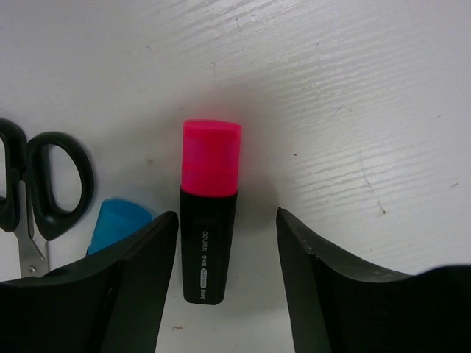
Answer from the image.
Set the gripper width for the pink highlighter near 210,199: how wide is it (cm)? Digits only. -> 2.6
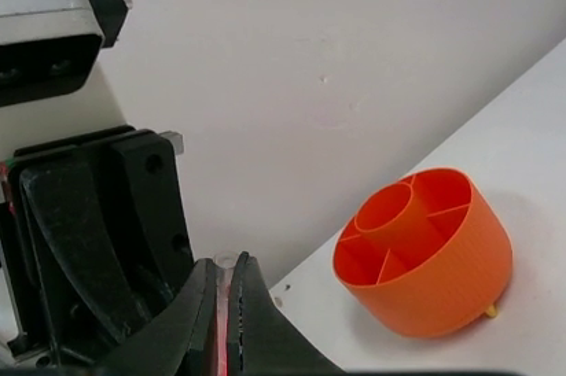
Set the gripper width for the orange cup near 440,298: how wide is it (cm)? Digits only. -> 13.8
